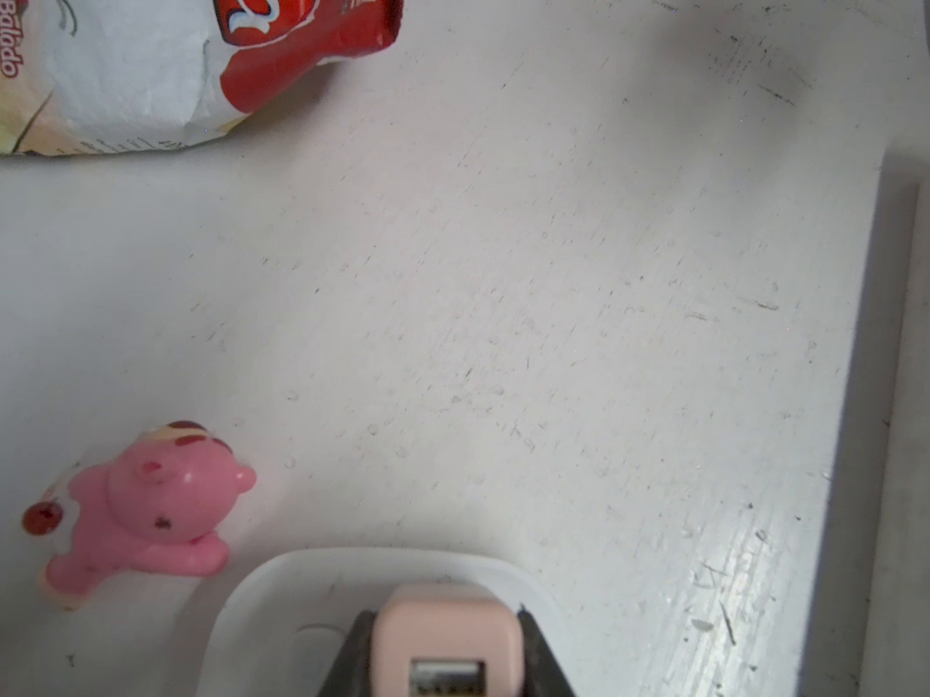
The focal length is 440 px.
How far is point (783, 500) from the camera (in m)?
0.16
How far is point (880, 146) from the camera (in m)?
0.22
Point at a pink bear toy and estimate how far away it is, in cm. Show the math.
Location: (156, 500)
Endpoints: (127, 448), (157, 572)
Apparent size = sqrt((157 - 127)**2 + (572 - 448)**2) = 128 px
Physical size ~ 3.8 cm
Distance = focal length * physical size / apparent size = 440 * 3.8 / 128 = 13.1 cm
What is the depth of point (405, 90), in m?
0.23
